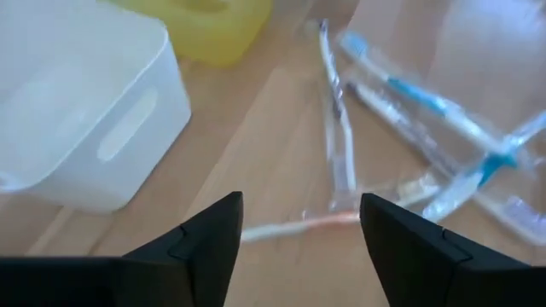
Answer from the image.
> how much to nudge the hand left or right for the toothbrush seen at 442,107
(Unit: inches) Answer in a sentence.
Relative to the jaws, the side-to-side position of the toothbrush seen at 442,107 is 4.9 in to the right.
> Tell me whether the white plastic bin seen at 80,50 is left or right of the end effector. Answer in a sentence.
To bring the tool in line with the white plastic bin seen at 80,50, nudge it left.
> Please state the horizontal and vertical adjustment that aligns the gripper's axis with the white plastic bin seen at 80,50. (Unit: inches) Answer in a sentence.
The in-plane displacement from the gripper axis to the white plastic bin seen at 80,50 amounts to 7.9 in to the left and 2.4 in up.
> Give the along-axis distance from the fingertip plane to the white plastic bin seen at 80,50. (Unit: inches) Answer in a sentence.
The forward offset of the white plastic bin seen at 80,50 from the gripper's fingertips along the gripper's pointing direction is 7.3 in.
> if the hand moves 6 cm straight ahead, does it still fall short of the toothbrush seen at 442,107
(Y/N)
Y
